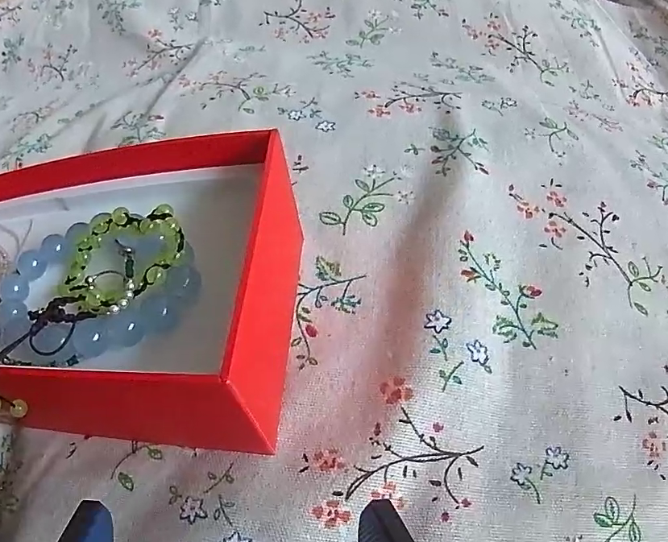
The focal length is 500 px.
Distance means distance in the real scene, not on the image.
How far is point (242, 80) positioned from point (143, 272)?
19.5 centimetres

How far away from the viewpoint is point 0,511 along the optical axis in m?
0.141

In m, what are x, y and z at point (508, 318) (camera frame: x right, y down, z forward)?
(0.068, 0.016, 0.184)

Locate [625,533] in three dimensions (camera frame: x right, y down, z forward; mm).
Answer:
(105, 79, 131)

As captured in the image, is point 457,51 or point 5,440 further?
point 457,51

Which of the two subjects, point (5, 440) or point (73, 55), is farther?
point (73, 55)

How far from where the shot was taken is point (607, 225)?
214 mm

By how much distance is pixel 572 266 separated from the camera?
19.9cm

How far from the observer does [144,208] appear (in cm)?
17.3

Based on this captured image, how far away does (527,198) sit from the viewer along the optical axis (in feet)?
0.734

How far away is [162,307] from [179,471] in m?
0.057

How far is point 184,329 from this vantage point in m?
0.139

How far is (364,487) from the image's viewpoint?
0.473 feet

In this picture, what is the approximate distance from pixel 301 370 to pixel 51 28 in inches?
17.16

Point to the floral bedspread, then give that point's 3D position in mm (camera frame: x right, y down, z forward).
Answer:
(537, 292), at (83, 5, 191)

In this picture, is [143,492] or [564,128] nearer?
[143,492]

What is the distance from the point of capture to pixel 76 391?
121 mm
